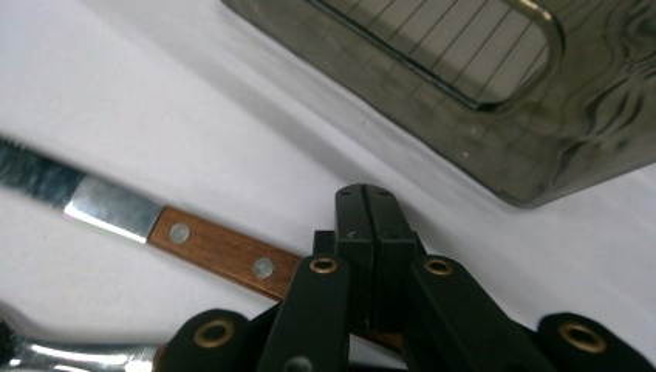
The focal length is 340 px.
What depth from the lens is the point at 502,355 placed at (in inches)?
1.85

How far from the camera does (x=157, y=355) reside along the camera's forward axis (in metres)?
0.092

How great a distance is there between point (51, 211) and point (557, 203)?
0.554ft

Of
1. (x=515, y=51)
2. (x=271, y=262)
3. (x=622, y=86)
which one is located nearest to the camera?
(x=622, y=86)

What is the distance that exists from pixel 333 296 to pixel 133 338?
72mm

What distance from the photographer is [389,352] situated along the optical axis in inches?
3.23

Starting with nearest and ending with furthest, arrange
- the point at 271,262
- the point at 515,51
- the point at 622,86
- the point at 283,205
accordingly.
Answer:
the point at 622,86 < the point at 271,262 < the point at 283,205 < the point at 515,51

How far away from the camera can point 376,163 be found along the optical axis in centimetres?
11.8

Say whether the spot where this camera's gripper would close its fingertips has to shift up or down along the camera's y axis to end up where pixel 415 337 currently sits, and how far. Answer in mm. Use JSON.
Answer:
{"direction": "down", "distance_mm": 25}

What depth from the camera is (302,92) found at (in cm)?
12.7

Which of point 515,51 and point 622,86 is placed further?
point 515,51

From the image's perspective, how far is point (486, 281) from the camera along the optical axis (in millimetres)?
106

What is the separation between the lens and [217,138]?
11.9cm

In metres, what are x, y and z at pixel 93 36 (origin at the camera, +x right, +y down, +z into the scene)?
(-0.092, -0.059, 0.131)

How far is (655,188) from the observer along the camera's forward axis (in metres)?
0.119

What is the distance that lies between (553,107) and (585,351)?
5.1cm

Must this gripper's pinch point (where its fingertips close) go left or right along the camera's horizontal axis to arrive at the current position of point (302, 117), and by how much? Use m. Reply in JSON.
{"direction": "left", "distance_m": 0.018}

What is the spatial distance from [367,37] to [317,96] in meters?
0.034

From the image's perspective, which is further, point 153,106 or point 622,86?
point 153,106

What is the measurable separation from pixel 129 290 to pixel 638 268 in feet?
0.528

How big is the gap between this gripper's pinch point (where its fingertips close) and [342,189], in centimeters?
0.6

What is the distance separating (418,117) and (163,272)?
94 millimetres

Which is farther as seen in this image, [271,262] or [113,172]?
[113,172]

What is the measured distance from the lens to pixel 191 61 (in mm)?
129

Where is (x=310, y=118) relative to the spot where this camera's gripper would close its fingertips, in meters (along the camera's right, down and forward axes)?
(-0.015, -0.031, 0.011)

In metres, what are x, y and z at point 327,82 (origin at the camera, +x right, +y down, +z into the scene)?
(0.000, -0.039, 0.129)

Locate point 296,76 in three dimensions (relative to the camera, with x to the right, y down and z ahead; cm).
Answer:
(-1.2, -4.2, 12.9)
